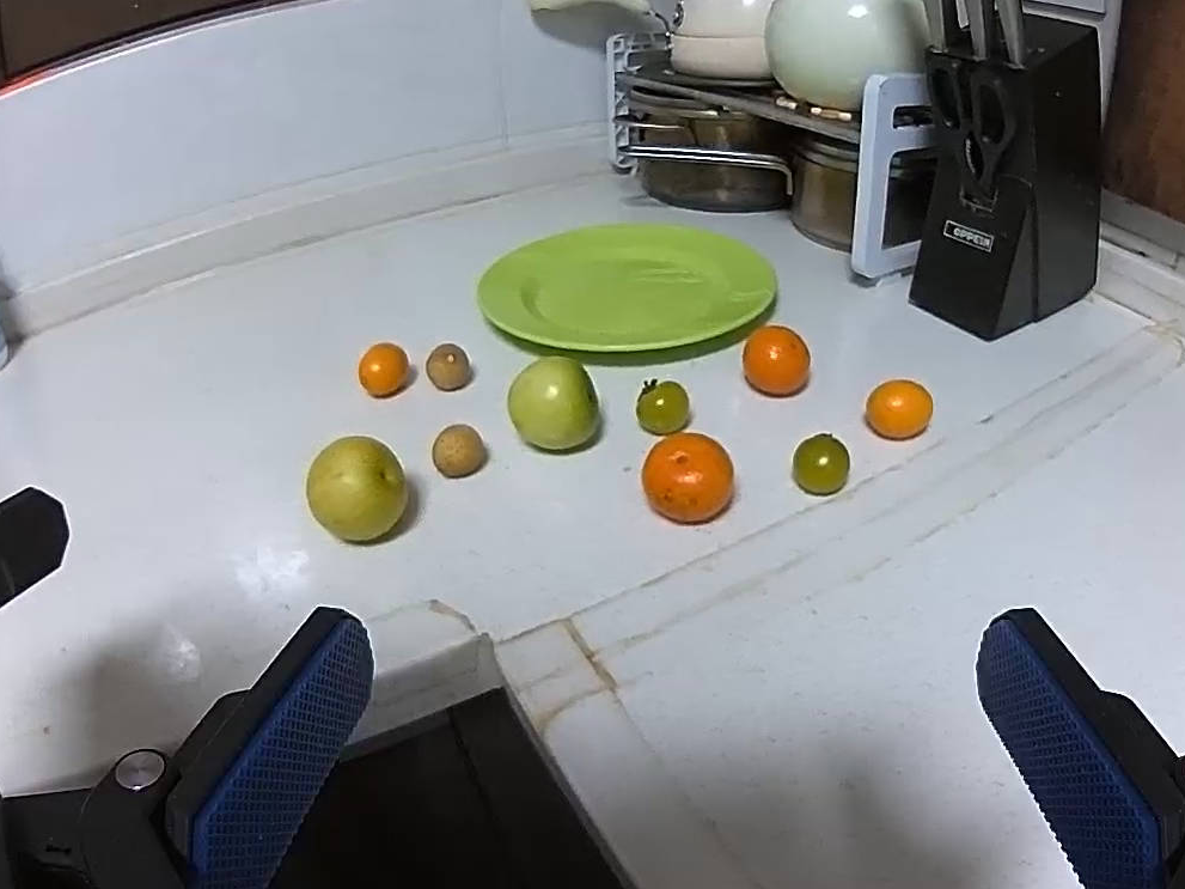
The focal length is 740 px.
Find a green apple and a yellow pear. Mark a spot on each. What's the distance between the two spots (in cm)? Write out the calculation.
Green apple: pixel (555, 405), depth ≈ 37.1 cm
Yellow pear: pixel (355, 488), depth ≈ 31.0 cm
Offset in the image plane ≈ 9.2 cm
Depth offset = 37.1 − 31.0 = 6.1 cm
Total distance = √(offset in the image plane² + depth offset²) = √(9.2² + 6.1²) = 11.0 cm
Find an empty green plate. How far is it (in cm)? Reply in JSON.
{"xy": [627, 288], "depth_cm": 56.2}
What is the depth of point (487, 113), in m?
0.75
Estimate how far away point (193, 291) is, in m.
0.60
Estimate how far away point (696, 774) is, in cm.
23.3
